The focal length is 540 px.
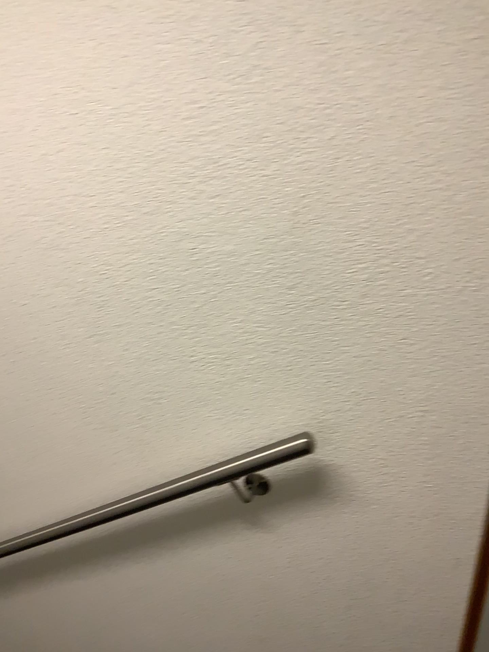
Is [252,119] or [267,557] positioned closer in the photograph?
[252,119]

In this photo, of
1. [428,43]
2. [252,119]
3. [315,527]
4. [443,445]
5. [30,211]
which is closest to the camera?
[428,43]

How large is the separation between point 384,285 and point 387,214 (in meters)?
0.12

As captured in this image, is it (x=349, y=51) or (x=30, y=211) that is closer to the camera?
(x=349, y=51)

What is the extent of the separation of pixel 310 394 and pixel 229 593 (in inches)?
24.3

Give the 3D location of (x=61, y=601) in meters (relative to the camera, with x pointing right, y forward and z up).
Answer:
(-0.53, 1.57, -0.82)

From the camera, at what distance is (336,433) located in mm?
1074

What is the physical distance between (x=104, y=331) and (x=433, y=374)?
67cm

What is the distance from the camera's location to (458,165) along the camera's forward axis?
0.83 m

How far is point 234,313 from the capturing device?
1045mm

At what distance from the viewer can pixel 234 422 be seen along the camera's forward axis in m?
1.15

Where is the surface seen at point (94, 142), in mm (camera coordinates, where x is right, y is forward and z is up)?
(-278, 1010, 329)

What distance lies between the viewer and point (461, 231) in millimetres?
863

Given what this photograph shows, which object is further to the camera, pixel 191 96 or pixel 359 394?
pixel 359 394

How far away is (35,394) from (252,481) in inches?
21.5

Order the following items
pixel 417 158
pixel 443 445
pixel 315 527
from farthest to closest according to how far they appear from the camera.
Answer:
pixel 315 527, pixel 443 445, pixel 417 158

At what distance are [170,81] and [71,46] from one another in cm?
21

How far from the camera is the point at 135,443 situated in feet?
4.06

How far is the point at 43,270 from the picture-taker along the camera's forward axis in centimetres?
113

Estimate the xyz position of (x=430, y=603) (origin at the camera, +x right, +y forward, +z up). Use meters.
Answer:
(0.40, 1.15, -0.61)

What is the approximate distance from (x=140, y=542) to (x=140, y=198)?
34.0 inches

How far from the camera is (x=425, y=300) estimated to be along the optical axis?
921mm

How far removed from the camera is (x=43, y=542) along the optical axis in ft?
4.86
